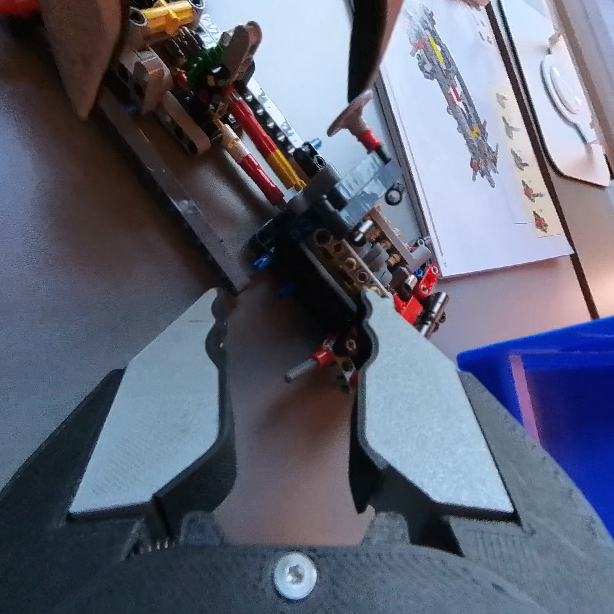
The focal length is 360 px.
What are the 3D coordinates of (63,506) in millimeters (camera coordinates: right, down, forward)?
(-42, 34, 58)

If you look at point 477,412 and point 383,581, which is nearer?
point 383,581

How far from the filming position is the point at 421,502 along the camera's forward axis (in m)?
0.063

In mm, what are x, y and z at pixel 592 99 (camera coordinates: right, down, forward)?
(242, -175, 331)

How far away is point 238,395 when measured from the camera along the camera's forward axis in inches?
5.77

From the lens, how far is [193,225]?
0.481ft

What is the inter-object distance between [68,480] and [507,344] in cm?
17.1

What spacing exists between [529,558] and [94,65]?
5.43 inches

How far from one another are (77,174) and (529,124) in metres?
0.430

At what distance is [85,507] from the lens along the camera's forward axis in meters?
0.058

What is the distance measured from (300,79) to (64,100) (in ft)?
0.422

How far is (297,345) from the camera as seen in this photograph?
169 mm

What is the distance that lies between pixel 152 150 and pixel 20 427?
0.358 feet

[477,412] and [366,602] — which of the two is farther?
[477,412]

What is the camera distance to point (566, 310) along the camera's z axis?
0.331 metres

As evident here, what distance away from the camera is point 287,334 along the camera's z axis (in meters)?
0.167

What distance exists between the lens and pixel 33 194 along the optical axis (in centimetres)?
12.5

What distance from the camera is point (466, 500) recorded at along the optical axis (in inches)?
2.48

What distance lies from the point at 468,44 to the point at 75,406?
40.8cm

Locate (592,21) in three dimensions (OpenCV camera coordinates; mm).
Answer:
(227, -227, 315)
